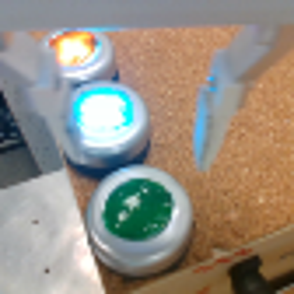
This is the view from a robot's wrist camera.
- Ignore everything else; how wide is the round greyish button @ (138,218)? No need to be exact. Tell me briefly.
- Around 6 cm across.
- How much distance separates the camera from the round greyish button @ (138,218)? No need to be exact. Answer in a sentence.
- The depth is 22 cm.
